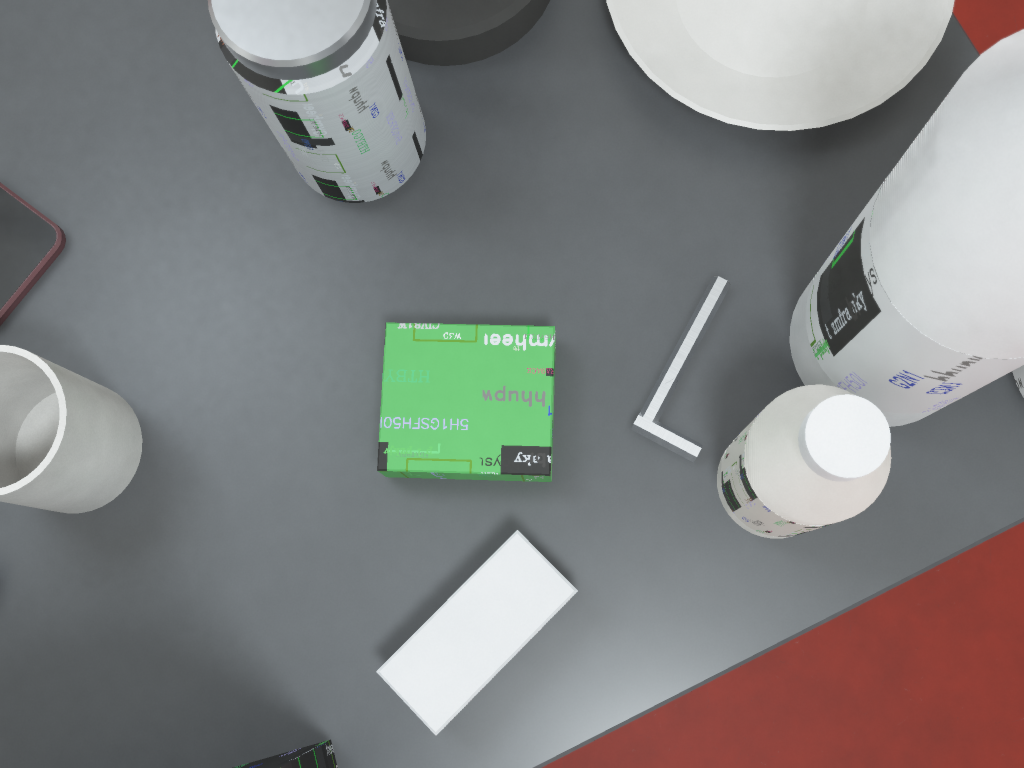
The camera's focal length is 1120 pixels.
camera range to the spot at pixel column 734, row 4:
59.2 cm.
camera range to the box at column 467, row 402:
53.3 cm.
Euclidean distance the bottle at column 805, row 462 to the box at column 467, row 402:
17.9 cm.
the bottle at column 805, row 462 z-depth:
41.1 cm.
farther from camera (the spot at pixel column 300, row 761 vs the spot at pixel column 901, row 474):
The spot at pixel column 901, row 474.
